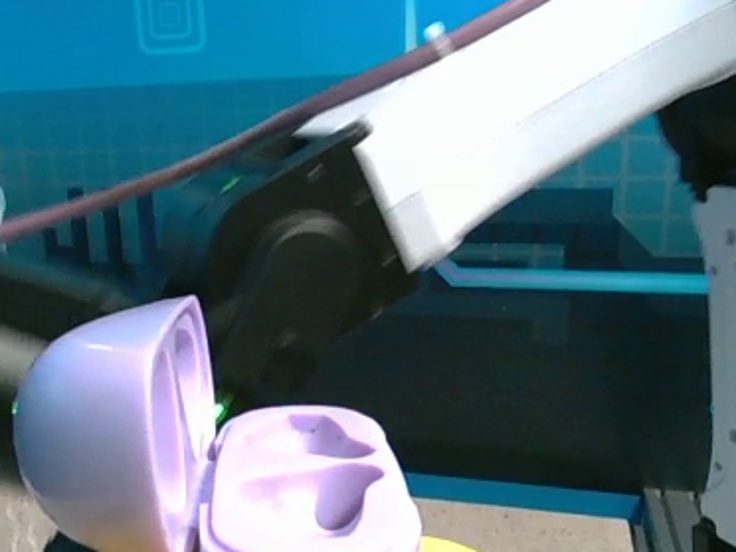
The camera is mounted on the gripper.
Q1. In this picture, how far from the camera is the spot at pixel (642, 244)?
A1. 72.5 centimetres.

Q2. Ranking the spot at pixel (667, 456) and the spot at pixel (16, 485) by distance from the camera, which comes out farther?
A2. The spot at pixel (667, 456).

Q3. I need to know which of the spot at pixel (64, 505) and the spot at pixel (0, 374) is farther from the camera.
A3. The spot at pixel (0, 374).

Q4. From the camera, how far is the spot at pixel (147, 398)?
A4. 6.2 centimetres.

